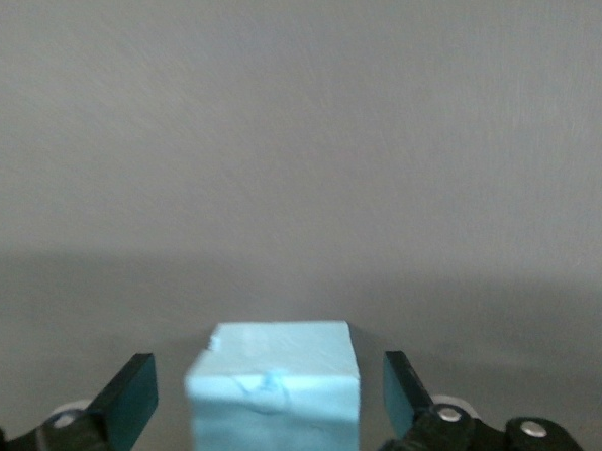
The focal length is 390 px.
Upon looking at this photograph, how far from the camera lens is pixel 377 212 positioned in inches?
7.36

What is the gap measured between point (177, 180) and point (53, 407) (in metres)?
0.14

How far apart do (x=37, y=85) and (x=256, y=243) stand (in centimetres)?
13.0

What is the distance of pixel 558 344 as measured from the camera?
0.621ft

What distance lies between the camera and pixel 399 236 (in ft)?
0.61

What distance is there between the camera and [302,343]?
0.17 metres

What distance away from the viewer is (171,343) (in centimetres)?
19.5

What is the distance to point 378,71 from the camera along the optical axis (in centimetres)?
18.2

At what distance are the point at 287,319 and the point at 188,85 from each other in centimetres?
12.2

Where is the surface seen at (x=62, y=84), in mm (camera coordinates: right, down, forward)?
(-115, -68, 186)

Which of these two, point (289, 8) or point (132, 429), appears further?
point (289, 8)

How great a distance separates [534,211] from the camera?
18.5cm

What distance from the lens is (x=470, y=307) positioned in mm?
189

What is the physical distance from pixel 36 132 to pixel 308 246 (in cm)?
14.4

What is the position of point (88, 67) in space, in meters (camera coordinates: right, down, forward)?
(-0.102, -0.076, 0.186)

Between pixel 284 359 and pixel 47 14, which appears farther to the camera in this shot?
pixel 47 14

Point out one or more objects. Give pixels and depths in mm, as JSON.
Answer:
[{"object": "light blue block", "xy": [273, 398], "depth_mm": 140}]
